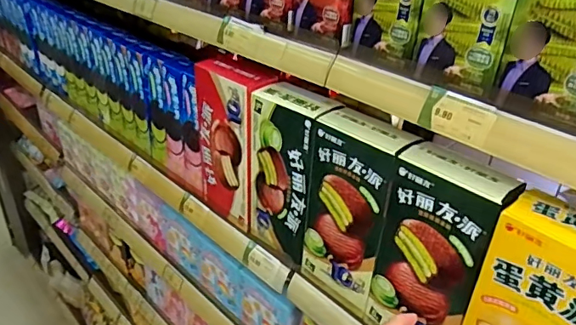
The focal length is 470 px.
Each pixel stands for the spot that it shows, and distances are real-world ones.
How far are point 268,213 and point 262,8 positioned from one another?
0.936 ft

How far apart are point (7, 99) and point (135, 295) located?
0.813m

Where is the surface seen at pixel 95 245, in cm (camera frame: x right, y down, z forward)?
(-57.7, 24.9, 141.5)

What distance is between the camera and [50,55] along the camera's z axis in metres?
1.135

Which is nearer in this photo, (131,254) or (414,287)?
(414,287)

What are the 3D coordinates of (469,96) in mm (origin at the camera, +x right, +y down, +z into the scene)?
(171, -62, 444)

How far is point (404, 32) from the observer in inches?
18.98

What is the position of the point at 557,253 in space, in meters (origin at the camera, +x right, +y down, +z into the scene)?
(0.218, 0.073, 0.381)

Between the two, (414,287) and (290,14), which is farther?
(290,14)

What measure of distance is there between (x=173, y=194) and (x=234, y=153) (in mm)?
227

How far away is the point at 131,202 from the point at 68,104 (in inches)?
12.59

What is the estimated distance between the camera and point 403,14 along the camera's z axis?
1.561 feet

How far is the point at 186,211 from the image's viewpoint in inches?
32.61

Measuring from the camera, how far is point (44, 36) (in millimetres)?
1125

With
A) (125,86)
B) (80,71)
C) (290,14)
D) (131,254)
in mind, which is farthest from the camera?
(131,254)

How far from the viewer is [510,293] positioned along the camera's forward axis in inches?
16.67

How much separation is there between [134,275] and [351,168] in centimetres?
92.8

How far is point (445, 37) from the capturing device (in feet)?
1.457

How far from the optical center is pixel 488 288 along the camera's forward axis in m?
0.441

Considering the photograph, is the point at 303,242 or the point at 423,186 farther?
the point at 303,242

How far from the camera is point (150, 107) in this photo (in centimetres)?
85.2

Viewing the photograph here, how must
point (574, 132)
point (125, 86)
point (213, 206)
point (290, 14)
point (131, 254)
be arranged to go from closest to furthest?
point (574, 132) < point (290, 14) < point (213, 206) < point (125, 86) < point (131, 254)
